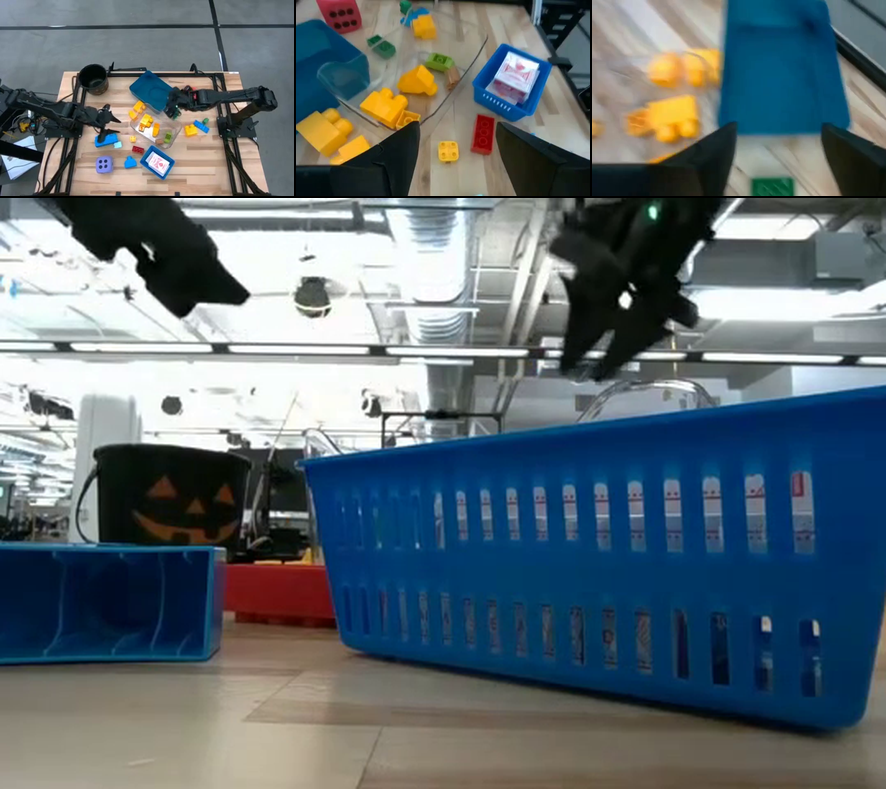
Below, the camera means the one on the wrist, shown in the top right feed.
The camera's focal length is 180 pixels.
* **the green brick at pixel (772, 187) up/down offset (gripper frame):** down by 14.9 centimeters
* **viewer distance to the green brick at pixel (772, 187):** 25.1 centimeters
